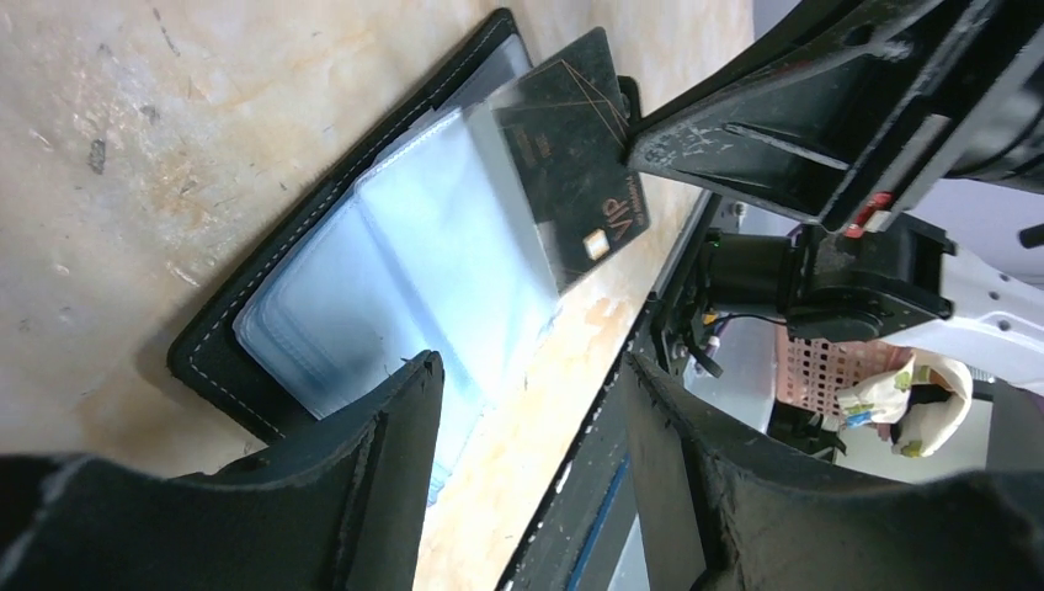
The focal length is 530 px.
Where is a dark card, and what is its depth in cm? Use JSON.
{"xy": [559, 107], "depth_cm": 17.6}
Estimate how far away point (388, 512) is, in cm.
9.5
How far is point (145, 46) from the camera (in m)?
0.10
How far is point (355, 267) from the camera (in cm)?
14.0
